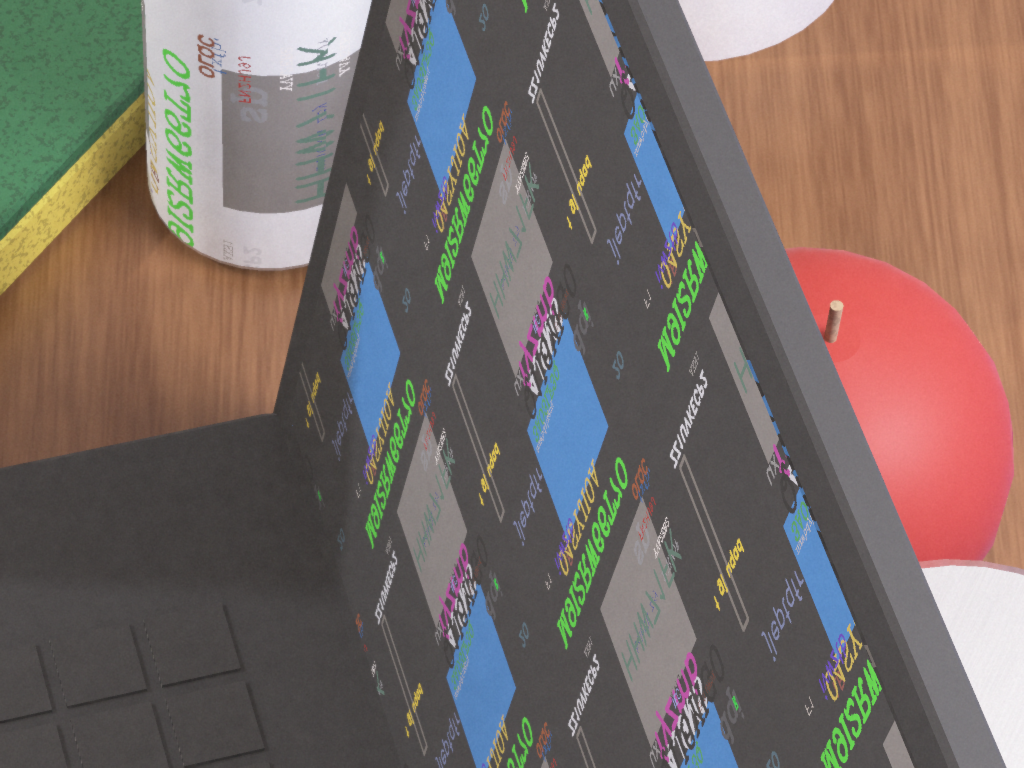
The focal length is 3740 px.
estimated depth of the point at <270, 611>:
75.1 cm
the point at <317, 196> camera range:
79.5 cm
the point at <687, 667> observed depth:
57.3 cm
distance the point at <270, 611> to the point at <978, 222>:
19.3 cm
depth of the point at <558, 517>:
62.1 cm
